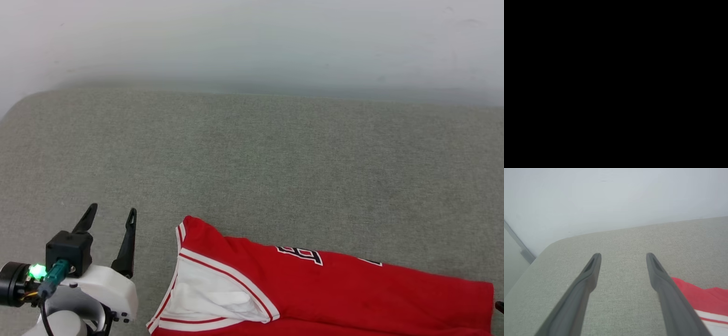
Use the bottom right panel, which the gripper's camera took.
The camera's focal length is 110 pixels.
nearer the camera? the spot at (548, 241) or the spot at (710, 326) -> The spot at (710, 326).
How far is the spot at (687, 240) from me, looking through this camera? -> 0.316 metres.
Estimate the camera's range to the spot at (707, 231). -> 0.332 metres.
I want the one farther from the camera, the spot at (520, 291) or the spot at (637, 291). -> The spot at (520, 291).
